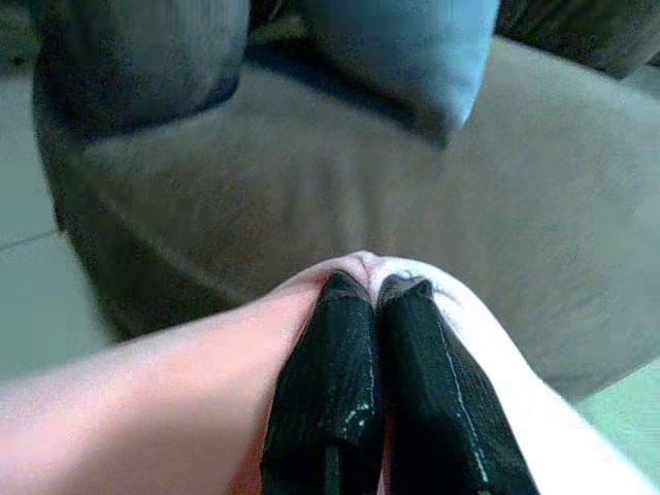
Between the point at column 159, row 128 and the point at column 507, row 88, the more distant from the lens is the point at column 507, row 88.
Of the point at column 611, row 298 and the point at column 272, row 320, the camera is closer to the point at column 272, row 320.
From where the picture was taken, the point at column 259, row 234 is about 24.0 centimetres away.
The Euclidean distance from the point at column 203, row 343 to the point at column 507, row 88 measures 35.7 centimetres.
The point at column 203, row 343 sits 9.7 centimetres from the camera.
The point at column 294, row 236 lies at roughly 23.9 centimetres from the camera.
The point at column 259, row 234 and the point at column 294, row 236 sit about 2.0 centimetres from each other.
